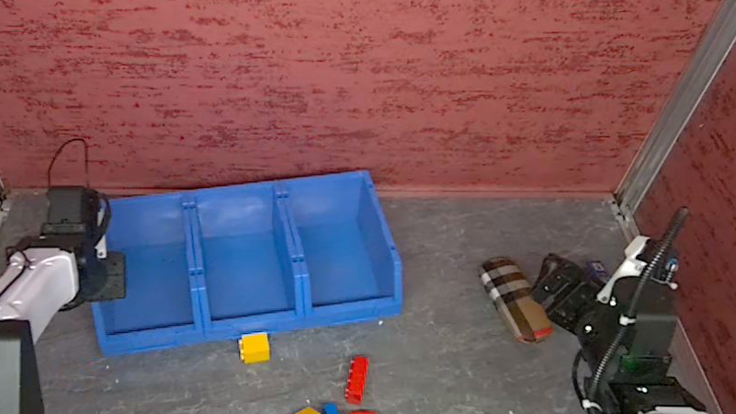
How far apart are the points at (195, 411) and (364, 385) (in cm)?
25.3
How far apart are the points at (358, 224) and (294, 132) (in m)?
0.20
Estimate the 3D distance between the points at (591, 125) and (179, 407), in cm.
83.3
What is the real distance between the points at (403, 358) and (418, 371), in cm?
3.1
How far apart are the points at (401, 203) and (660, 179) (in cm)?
45.8
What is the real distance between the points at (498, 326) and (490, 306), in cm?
3.7
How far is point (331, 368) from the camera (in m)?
1.01
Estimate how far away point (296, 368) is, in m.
1.01
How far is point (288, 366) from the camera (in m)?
1.02
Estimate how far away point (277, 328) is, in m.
1.04
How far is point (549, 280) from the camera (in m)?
0.80
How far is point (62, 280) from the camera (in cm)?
71.1
